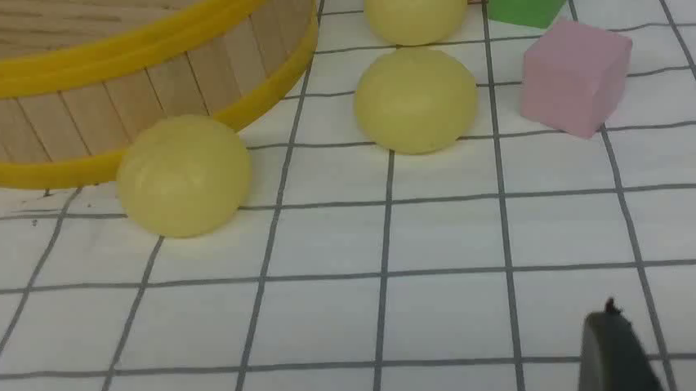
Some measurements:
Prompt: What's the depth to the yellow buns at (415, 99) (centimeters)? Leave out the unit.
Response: 31.9

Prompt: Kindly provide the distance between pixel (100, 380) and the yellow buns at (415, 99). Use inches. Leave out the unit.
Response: 6.5

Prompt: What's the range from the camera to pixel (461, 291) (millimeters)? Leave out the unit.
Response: 276

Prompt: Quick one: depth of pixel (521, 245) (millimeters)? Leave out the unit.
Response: 287

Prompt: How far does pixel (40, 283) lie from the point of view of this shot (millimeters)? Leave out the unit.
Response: 320

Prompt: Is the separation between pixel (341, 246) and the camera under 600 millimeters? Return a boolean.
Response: True

